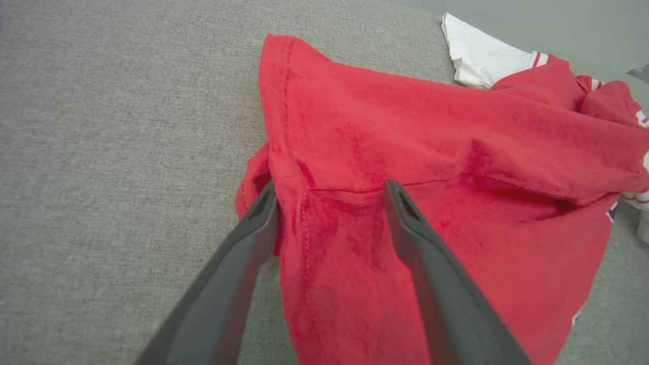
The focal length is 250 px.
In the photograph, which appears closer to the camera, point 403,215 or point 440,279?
point 440,279

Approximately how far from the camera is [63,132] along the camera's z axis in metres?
0.12

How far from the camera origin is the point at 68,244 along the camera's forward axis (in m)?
0.10

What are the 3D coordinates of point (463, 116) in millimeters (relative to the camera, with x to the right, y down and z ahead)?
(89, -38, 157)

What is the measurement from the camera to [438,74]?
207 millimetres

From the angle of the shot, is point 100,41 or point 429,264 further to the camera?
point 100,41

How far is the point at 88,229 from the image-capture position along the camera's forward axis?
108mm

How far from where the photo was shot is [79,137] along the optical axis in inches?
4.82

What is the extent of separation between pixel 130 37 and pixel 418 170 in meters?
0.20

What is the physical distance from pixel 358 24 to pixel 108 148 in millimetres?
209

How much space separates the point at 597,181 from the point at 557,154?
27 mm

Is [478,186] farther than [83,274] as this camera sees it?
Yes

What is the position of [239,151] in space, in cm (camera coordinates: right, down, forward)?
(-4.7, -1.3, 13.7)

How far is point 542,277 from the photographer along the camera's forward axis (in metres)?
0.14

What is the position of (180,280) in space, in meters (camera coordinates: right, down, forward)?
(-0.064, 0.047, 0.108)

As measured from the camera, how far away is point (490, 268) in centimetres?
13.3

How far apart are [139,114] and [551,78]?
33.9 cm

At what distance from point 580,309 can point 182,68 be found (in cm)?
28.4

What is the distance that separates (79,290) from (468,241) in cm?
18.9

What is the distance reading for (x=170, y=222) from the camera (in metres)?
0.12

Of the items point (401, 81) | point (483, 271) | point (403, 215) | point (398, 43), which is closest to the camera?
point (403, 215)

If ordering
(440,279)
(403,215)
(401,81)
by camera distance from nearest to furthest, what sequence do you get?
(440,279), (403,215), (401,81)

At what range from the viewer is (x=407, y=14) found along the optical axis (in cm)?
25.3
